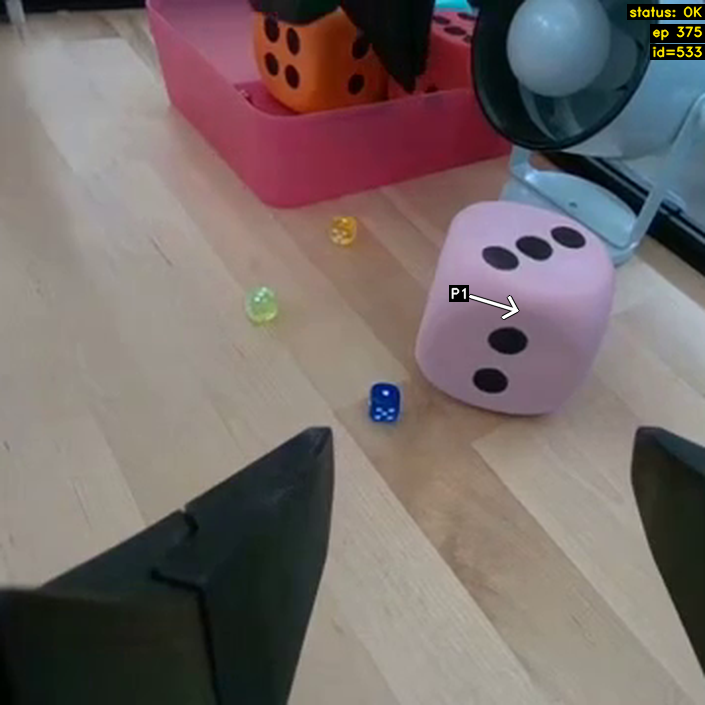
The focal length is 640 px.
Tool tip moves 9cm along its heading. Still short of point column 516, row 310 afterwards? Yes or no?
yes
